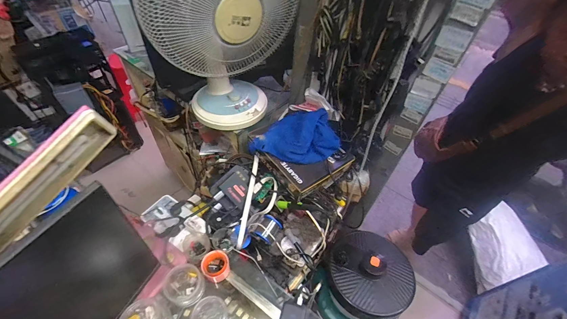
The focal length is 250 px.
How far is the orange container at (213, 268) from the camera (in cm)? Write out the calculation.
Edge pixels: (215, 249), (215, 283)
Physical size ~ 8.7 cm
Size in the image = 283 - 249 = 34 px
Distance = focal length * physical size / size in the image = 250 * 8.7 / 34 = 64.0 cm
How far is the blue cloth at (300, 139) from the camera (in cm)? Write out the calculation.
Edge pixels: (249, 149), (337, 135)
Physical size ~ 27.3 cm
Size in the image = sqrt((337 - 249)**2 + (149 - 135)**2) = 89 px
Distance = focal length * physical size / size in the image = 250 * 27.3 / 89 = 76.7 cm
